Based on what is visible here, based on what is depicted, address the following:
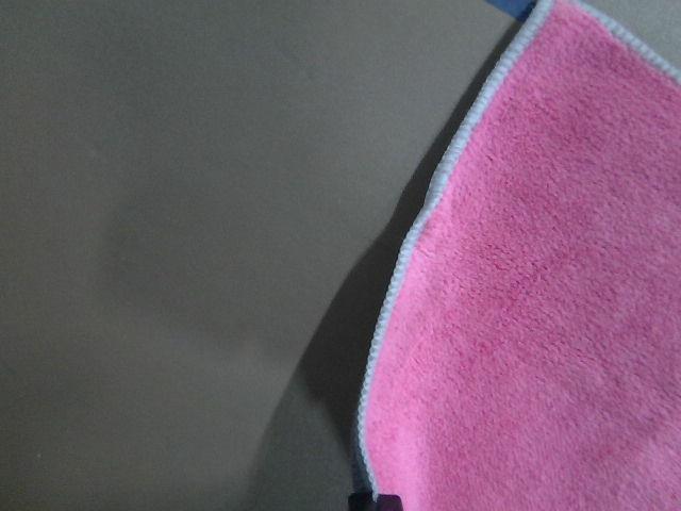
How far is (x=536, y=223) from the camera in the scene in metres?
0.207

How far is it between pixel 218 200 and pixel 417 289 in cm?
9.0

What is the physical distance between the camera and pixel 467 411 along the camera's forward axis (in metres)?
0.207

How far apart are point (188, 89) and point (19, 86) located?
0.223 ft

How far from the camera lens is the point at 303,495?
0.684 ft

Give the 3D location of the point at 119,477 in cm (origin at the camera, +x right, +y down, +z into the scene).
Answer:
(-9.2, 9.1, 20.5)

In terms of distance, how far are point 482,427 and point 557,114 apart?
13.5cm

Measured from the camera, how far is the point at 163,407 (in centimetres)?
20.5

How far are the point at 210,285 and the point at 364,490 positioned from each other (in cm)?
9.9

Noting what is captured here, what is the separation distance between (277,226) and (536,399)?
0.431 ft

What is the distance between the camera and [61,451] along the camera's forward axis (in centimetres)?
20.3

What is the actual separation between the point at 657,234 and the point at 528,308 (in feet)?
0.205

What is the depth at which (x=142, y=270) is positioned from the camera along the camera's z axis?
8.00 inches

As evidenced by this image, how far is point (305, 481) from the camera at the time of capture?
208mm

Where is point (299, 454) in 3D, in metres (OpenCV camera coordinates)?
(-0.017, 0.082, 0.208)

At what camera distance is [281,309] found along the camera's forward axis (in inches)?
8.11

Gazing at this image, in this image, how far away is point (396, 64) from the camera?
0.206 m

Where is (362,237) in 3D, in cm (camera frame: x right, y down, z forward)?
(0.9, -0.9, 20.7)
